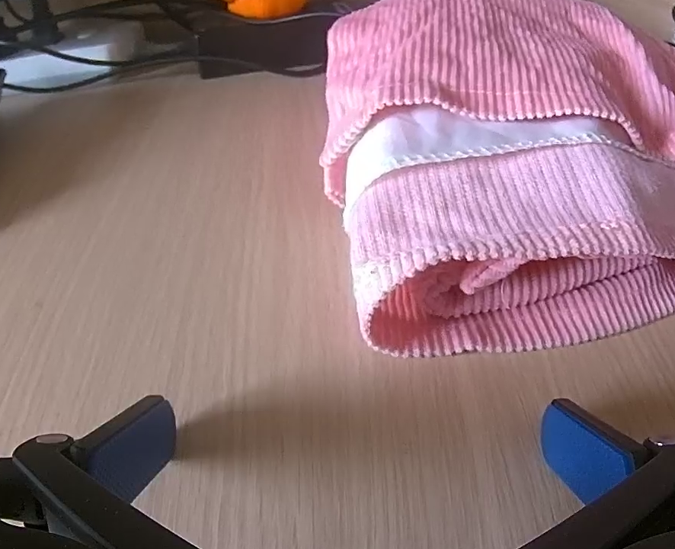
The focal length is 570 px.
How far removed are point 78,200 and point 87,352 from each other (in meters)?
0.099

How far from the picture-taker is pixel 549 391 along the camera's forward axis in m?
0.168

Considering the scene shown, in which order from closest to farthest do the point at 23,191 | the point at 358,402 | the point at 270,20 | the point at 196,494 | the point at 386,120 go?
the point at 196,494 < the point at 358,402 < the point at 386,120 < the point at 23,191 < the point at 270,20

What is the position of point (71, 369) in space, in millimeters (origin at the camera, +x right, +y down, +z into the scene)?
(-89, 31, 176)

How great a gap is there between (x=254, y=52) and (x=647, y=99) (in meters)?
0.243

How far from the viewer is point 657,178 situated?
170 millimetres

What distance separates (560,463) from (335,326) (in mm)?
86

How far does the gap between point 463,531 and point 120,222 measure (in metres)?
0.184

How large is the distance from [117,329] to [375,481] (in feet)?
0.335

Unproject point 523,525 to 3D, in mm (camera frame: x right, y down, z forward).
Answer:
(49, 67, 137)

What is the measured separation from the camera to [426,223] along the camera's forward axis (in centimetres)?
16.8

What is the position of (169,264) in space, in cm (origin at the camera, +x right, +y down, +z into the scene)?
(-6.4, -0.4, 21.4)

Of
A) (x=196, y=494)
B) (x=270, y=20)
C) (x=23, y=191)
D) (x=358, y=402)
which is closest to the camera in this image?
(x=196, y=494)

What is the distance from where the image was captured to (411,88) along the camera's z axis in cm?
18.8

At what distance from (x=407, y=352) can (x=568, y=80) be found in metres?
0.113

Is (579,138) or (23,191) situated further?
(23,191)

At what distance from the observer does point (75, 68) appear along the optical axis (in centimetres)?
35.1

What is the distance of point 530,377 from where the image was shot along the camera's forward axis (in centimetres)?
17.4

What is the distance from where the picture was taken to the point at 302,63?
35.7 cm

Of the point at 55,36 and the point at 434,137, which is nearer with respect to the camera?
the point at 434,137

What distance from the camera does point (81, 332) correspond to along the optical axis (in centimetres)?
18.8

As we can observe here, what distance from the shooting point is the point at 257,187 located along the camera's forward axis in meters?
0.254

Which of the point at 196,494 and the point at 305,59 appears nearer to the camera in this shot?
the point at 196,494
